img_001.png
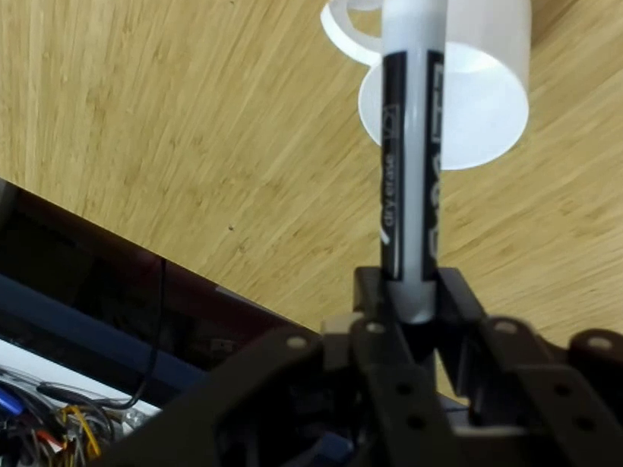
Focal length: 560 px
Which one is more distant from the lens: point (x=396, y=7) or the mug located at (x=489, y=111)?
mug located at (x=489, y=111)
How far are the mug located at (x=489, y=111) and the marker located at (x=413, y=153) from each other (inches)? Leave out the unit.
4.5
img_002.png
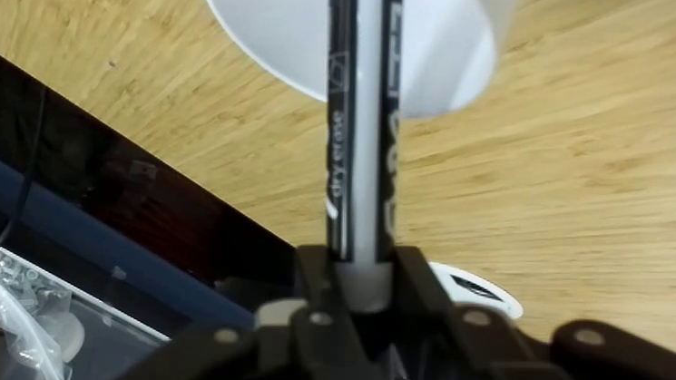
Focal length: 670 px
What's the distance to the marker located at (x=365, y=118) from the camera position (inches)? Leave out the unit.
6.0
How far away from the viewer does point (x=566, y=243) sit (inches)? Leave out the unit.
16.2
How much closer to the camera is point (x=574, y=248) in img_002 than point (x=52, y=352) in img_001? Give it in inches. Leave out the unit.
9.0
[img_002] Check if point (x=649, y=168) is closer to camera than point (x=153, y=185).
yes
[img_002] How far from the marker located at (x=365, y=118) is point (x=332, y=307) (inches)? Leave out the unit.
1.8
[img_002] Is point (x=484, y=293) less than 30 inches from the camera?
yes
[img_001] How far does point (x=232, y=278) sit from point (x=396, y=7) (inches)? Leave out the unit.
19.4
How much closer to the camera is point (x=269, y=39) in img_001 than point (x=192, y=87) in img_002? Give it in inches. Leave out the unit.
3.0
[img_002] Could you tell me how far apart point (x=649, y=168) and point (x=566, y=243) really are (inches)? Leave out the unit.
4.1
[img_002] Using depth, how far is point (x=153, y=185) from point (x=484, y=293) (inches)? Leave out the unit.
31.5
